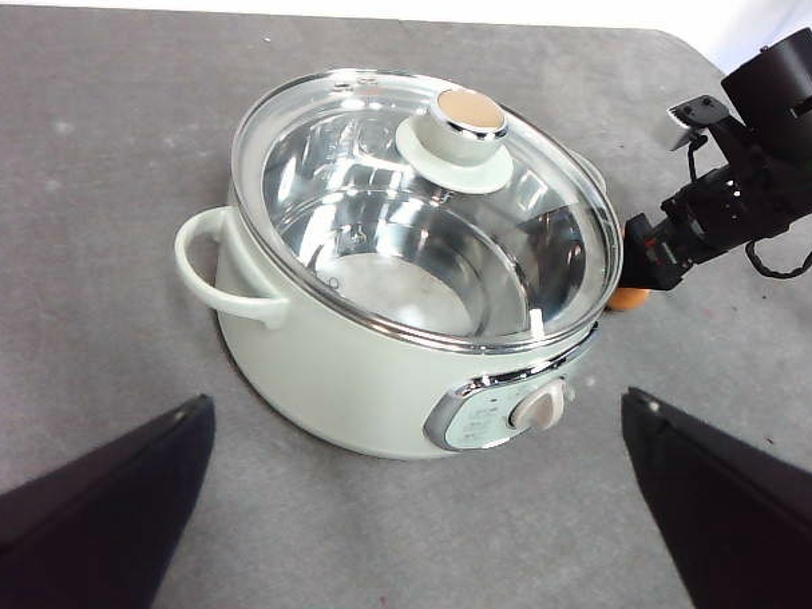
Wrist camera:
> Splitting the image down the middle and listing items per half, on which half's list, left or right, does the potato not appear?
left
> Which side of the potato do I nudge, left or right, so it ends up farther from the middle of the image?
left
